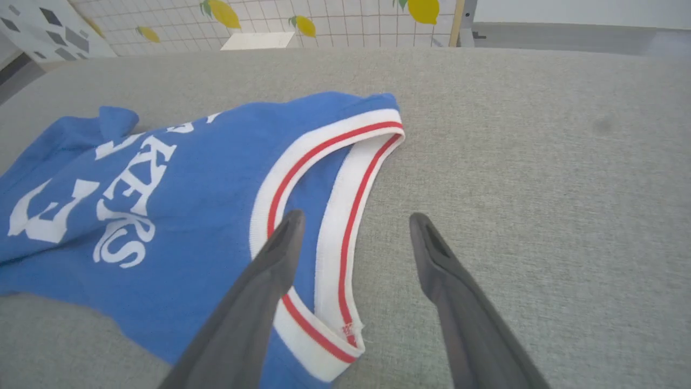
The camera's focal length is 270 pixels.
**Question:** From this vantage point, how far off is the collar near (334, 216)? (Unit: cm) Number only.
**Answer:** 17.9

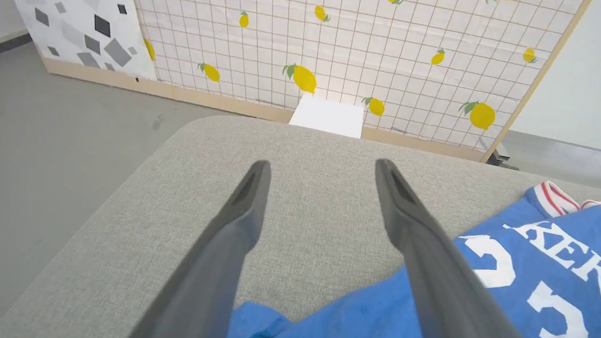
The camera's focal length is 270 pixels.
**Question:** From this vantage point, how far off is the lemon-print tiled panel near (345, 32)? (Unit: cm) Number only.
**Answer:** 75.3

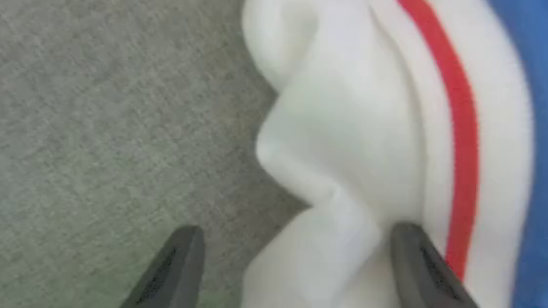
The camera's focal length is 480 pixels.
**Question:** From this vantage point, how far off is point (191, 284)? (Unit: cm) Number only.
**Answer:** 8.9

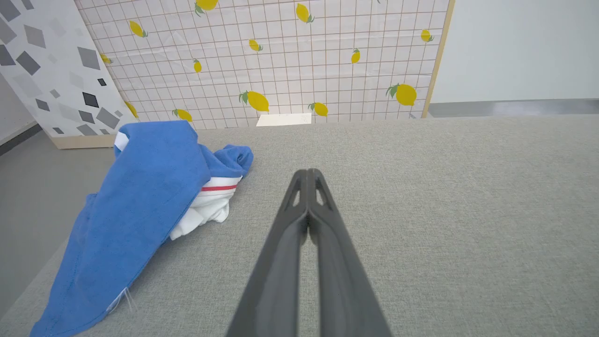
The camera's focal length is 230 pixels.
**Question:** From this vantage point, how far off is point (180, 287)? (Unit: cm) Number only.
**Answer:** 21.1

